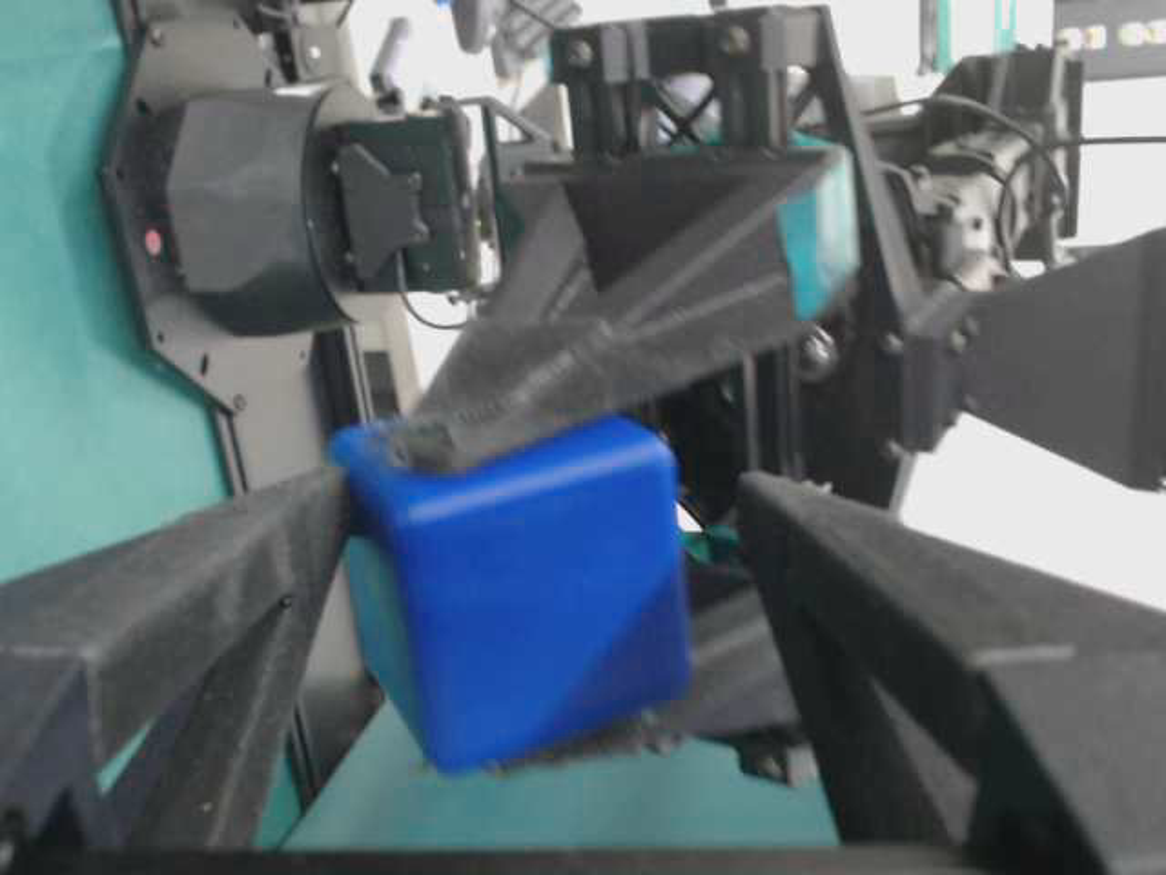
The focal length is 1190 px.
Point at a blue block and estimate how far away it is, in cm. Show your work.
Position in the image: (536, 627)
Edge pixels: (382, 605), (678, 542)
Size in the image = sqrt((678 - 382)^2 + (605 - 542)^2) = 303 px
Real size: about 4.2 cm
Distance = focal length * real size / size in the image = 1190 * 4.2 / 303 = 16.5 cm
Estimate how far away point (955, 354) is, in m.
0.249
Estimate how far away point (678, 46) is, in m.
0.216
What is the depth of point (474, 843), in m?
0.661
